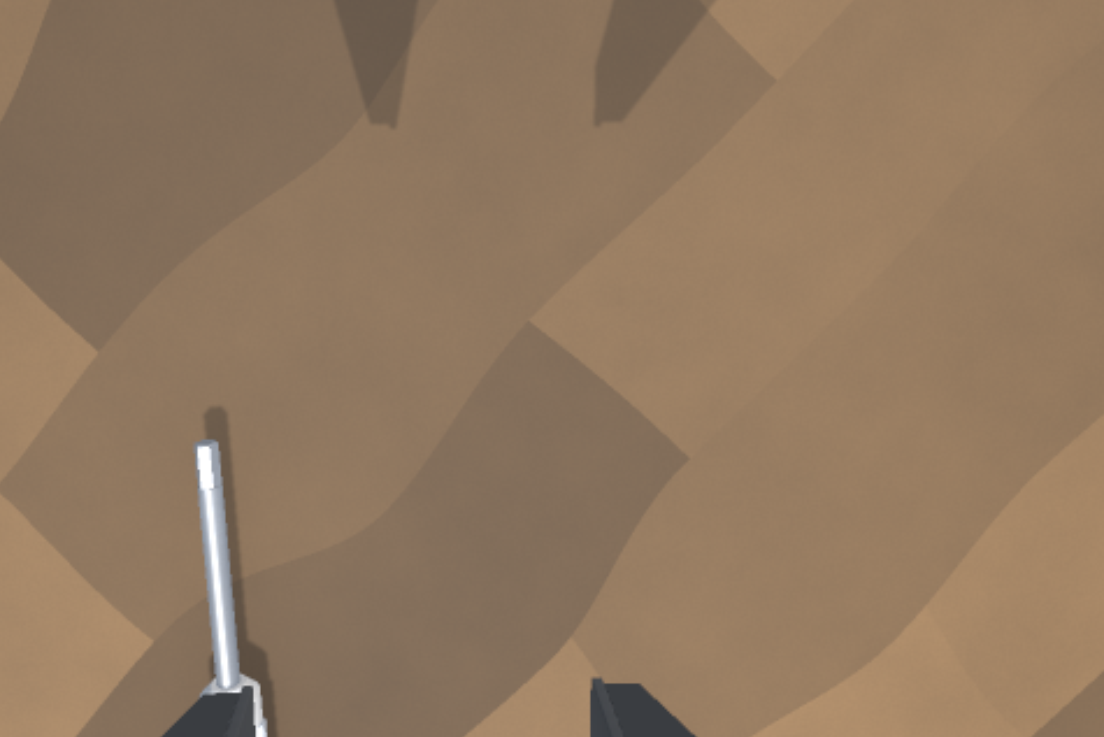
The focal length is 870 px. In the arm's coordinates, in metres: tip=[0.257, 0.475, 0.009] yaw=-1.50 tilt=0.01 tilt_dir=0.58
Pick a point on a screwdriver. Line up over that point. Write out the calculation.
Screwdriver: pixel (226, 654)
Spot straight below the gripper: (420, 439)
Offset right in the image ≈ -0.045 m
Offset up in the image ≈ -0.046 m
Image right, in the arm's axes = (cos(yaw), sin(yaw)) = (cos(-1.50), sin(-1.50)) = (0.071, -0.997)
Image up, in the arm's axes = (-sin(yaw), cos(yaw)) = (0.997, 0.071)
Move = offset right × image right + offset up × image up = -0.045 × (0.071, -0.997) + (-0.046) × (0.997, 0.071) = (-0.049, 0.042) m
New position = tip + move = (0.257, 0.475) + (-0.049, 0.042) = (0.208, 0.517) m
Distance to move = √((-0.049)² + 0.042²) = 0.065 m
Lined up before moving (within 0.02 m)? 0.065 ≥ 0.02, so no
